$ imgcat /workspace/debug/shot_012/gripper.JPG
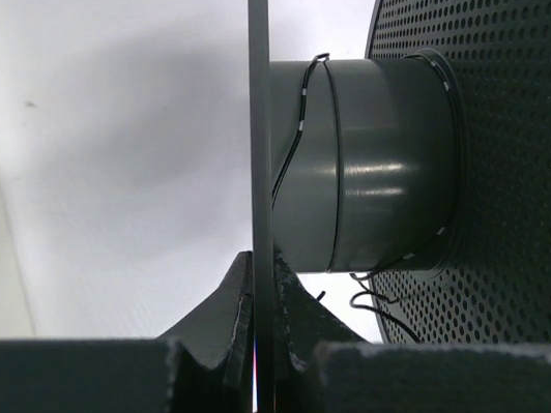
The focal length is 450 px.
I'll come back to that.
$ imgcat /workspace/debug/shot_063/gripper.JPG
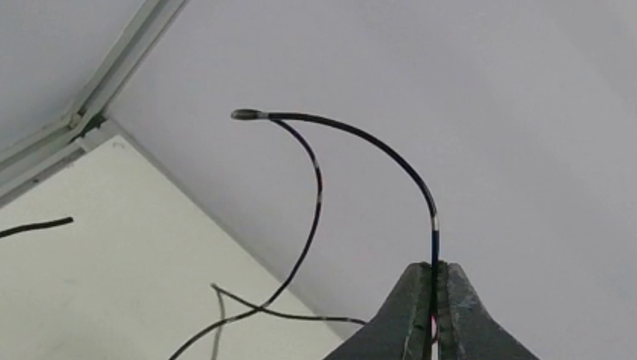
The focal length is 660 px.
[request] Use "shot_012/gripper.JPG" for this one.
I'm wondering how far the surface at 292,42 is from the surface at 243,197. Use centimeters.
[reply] 12
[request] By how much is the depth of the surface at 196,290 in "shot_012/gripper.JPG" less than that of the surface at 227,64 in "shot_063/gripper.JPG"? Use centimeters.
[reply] 49
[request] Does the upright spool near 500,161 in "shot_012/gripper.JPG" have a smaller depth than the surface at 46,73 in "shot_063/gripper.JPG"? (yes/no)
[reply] Yes.
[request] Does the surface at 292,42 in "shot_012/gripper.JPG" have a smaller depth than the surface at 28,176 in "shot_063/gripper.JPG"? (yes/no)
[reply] Yes.
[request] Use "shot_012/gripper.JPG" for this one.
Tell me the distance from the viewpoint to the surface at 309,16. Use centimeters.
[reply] 33
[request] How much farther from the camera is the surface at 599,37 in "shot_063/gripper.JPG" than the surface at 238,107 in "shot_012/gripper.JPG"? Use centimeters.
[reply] 29
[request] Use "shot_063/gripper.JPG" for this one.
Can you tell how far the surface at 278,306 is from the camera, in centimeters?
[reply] 90
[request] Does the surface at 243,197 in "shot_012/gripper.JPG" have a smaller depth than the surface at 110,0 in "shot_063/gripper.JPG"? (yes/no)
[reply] Yes.
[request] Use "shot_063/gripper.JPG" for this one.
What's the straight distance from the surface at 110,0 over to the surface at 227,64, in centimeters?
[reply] 14
